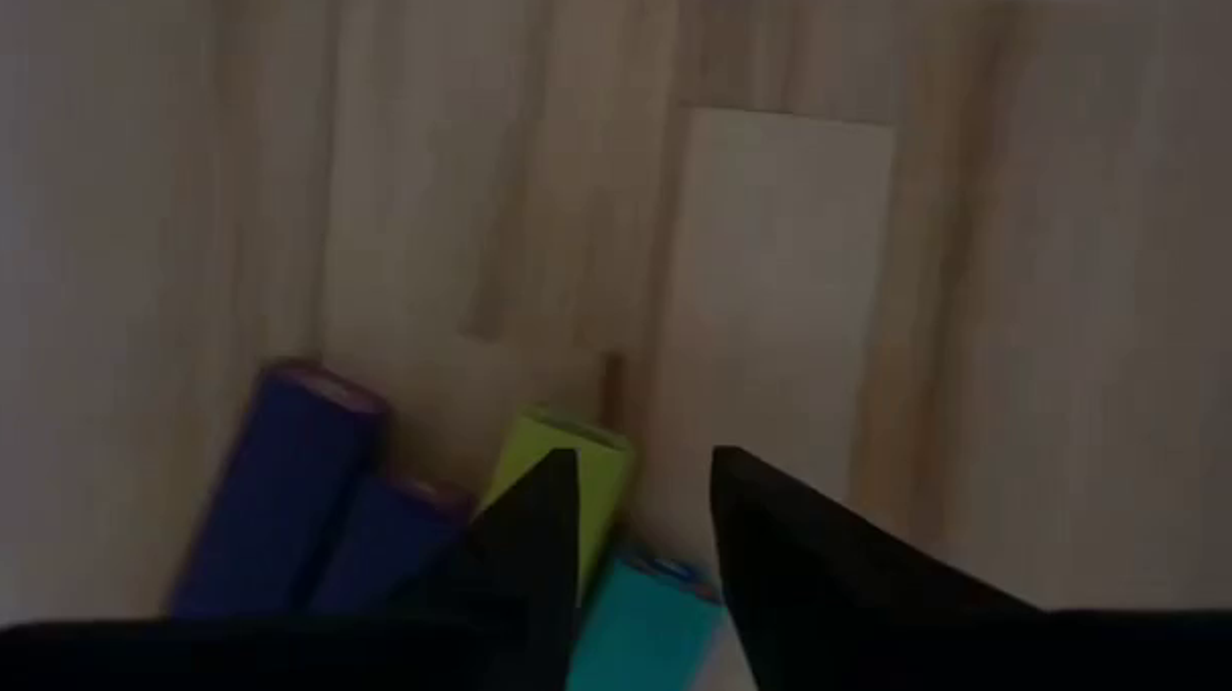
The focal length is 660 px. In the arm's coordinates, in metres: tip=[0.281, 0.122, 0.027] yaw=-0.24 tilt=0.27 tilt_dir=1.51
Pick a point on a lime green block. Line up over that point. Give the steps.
Lime green block: pixel (610, 460)
Spot straight below the gripper: (641, 441)
Error right in the image ≈ -0.006 m
Error up in the image ≈ 0.000 m
Image right, in the arm's axes = (cos(yaw), sin(yaw)) = (cos(-0.24), sin(-0.24)) = (0.971, -0.238)
Image up, in the arm's axes = (-sin(yaw), cos(yaw)) = (0.238, 0.971)
Move = error right × image right + error up × image up = -0.006 × (0.971, -0.238) + 0.000 × (0.238, 0.971) = (-0.006, 0.001) m
Target = tip + move = (0.281, 0.122) + (-0.006, 0.001) = (0.275, 0.123) m
Length of the move = √((-0.006)² + 0.001²) = 0.006 m
Lined up to begin with (within 0.02 m)? 0.006 < 0.02, so yes
